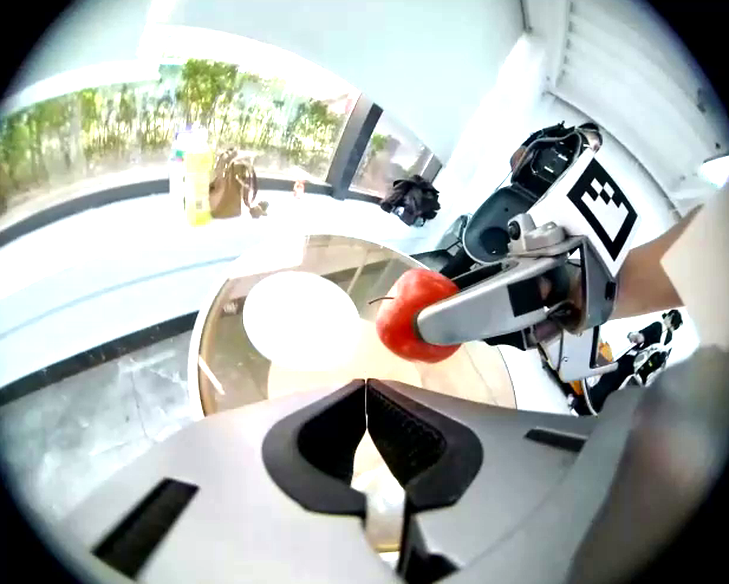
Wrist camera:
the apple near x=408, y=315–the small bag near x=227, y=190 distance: 54.0 centimetres
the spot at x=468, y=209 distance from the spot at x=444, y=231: 47.4 centimetres
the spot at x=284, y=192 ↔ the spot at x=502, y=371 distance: 100.3 centimetres
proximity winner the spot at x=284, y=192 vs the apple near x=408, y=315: the apple near x=408, y=315
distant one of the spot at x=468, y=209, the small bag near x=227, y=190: the spot at x=468, y=209
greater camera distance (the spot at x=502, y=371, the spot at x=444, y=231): the spot at x=444, y=231
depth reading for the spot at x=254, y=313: 19.7 centimetres
